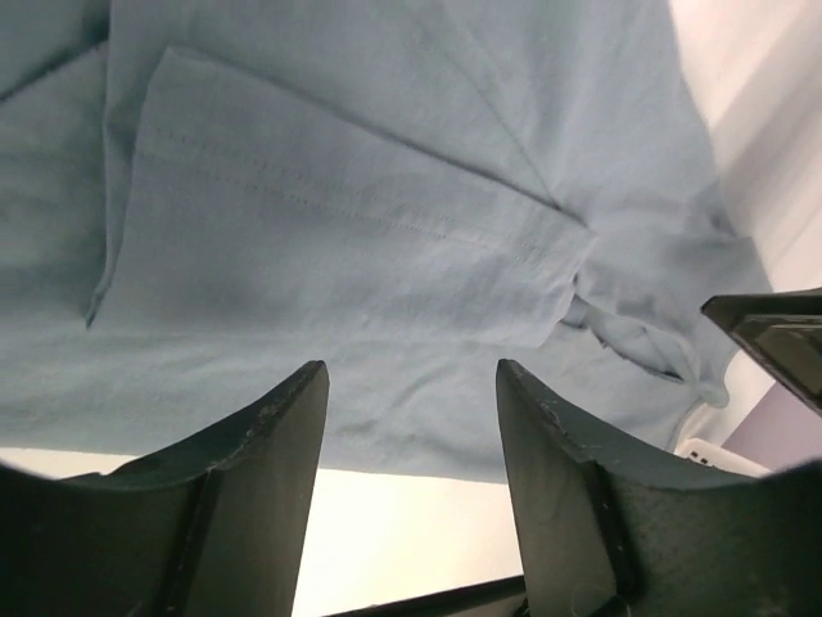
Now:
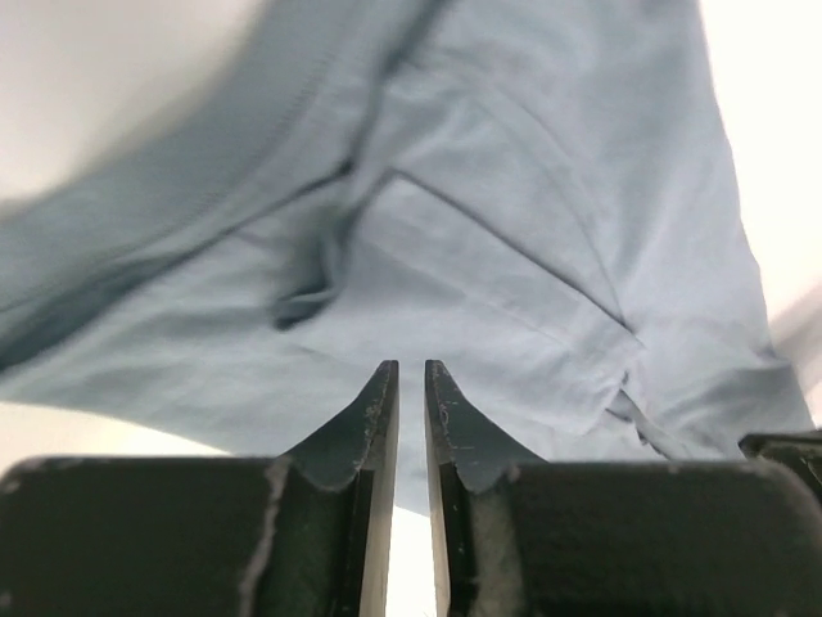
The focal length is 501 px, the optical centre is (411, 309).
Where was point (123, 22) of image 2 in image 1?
out of view
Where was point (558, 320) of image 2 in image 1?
[476, 223]
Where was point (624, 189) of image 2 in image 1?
[527, 33]
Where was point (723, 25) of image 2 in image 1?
out of view
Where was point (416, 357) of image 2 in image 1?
[301, 300]
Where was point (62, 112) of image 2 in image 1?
out of view
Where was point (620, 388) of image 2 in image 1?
[574, 290]
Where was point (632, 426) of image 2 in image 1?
[588, 332]
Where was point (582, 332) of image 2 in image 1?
[510, 232]
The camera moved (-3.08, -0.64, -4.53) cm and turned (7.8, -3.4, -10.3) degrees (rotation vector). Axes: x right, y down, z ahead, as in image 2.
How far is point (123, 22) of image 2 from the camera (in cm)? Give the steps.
Match in image 1: out of view, so can't triangulate
Depth ~ 12.5 cm
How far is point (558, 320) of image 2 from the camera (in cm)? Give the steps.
Match in image 1: (476, 223)
Lens distortion: small
Without the rotation = (476, 223) rotated by (-7.8, 3.4, 10.3) degrees = (514, 307)
Shift in x = 514 - 558 = -44 px
Pixels from centre = 514 - 411 = 103 px
Depth = (focal length * move right - pixels from centre * move ahead) / shift = (501 * (-3.08) - 103 * (-4.53)) / (-44) = (-1543.08 - (-466.59)) / (-44) = -1076.49 / (-44) = 24.5 cm
